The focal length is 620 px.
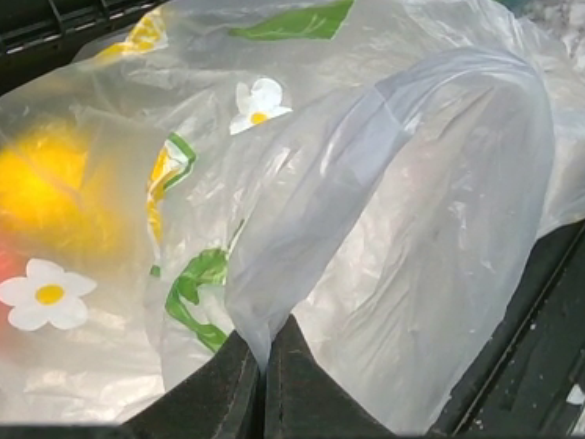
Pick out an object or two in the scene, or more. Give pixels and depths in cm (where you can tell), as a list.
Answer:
- film [417, 181]
- yellow fruit [49, 188]: 28.9 cm

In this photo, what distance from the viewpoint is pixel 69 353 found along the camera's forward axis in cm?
25.1

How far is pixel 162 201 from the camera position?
243mm

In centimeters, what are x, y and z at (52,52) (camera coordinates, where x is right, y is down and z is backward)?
(-12.1, -8.4, -31.3)

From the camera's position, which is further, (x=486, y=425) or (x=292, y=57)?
(x=486, y=425)

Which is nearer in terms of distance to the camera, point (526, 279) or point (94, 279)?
point (94, 279)

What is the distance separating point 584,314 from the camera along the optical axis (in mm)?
453

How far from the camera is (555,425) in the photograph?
1.326ft

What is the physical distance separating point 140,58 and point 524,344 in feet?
1.04

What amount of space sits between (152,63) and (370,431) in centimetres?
25.5

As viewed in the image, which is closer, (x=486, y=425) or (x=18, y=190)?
(x=18, y=190)

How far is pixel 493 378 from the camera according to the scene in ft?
1.34

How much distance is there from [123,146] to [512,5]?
39.9cm

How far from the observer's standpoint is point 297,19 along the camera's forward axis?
11.73 inches

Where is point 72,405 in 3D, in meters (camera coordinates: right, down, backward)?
(-0.089, 0.075, -0.245)

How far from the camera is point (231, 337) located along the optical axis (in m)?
0.12

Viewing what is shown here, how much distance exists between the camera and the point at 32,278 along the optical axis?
10.27 inches

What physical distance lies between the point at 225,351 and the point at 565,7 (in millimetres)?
632
